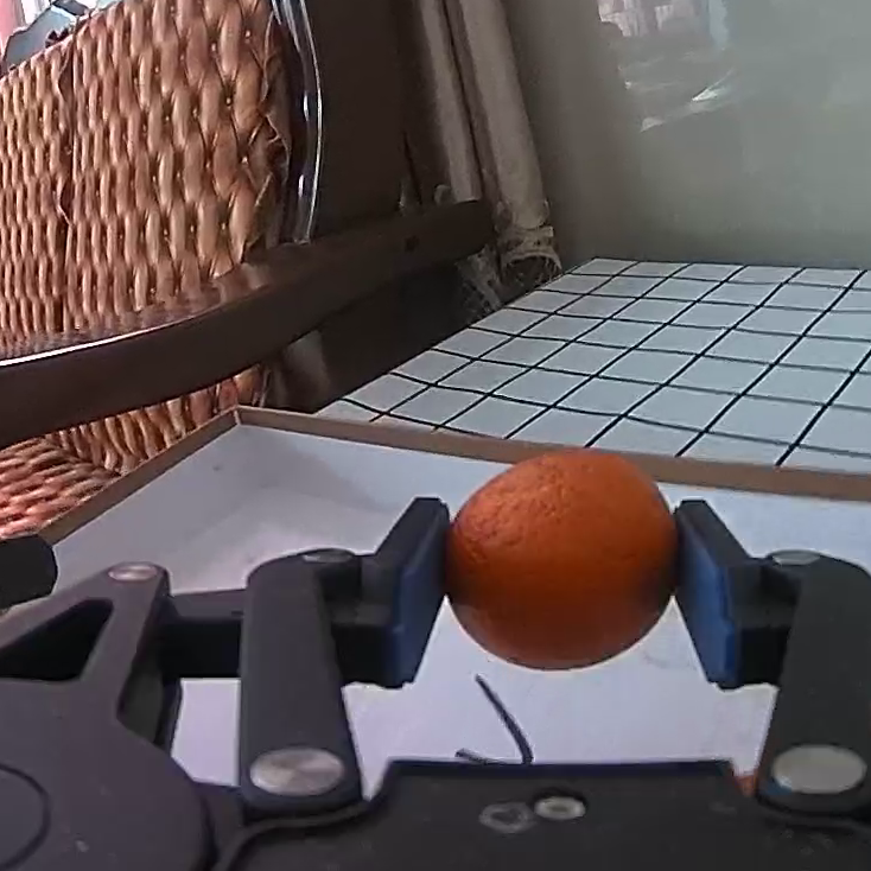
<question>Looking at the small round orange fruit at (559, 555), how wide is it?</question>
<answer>32 mm</answer>
